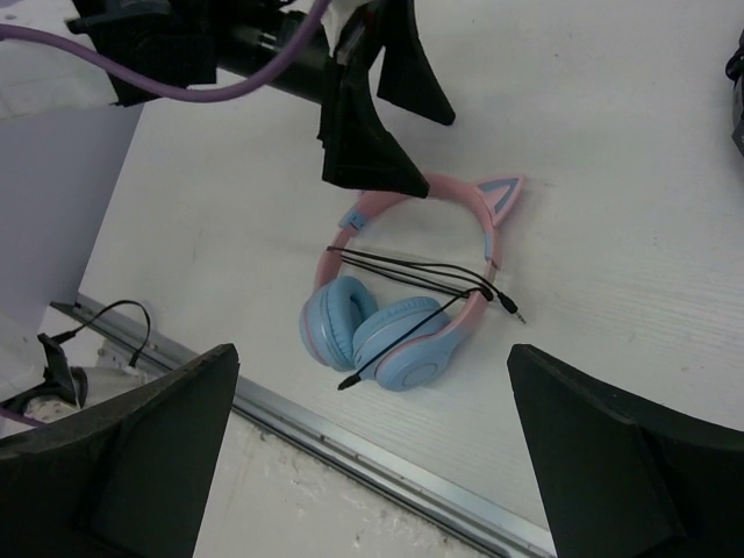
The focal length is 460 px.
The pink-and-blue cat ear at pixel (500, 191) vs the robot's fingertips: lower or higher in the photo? higher
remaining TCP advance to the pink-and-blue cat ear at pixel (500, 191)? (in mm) roughly 247 mm
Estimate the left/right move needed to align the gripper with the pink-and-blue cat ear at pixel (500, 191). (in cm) 11.3 cm right
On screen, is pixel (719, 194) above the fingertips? yes
